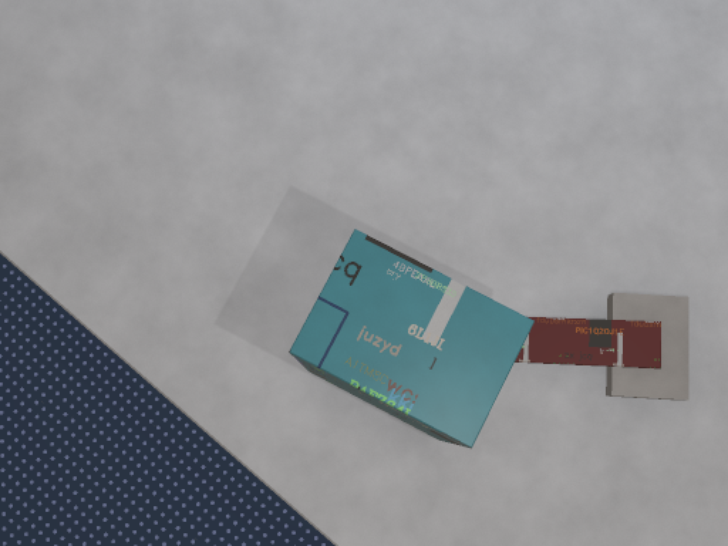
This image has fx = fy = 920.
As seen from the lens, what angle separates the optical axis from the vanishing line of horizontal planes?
81°.
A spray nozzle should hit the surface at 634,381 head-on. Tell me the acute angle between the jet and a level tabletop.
90°.
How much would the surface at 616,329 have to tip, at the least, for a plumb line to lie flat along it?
80°.
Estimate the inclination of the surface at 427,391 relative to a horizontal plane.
0°.
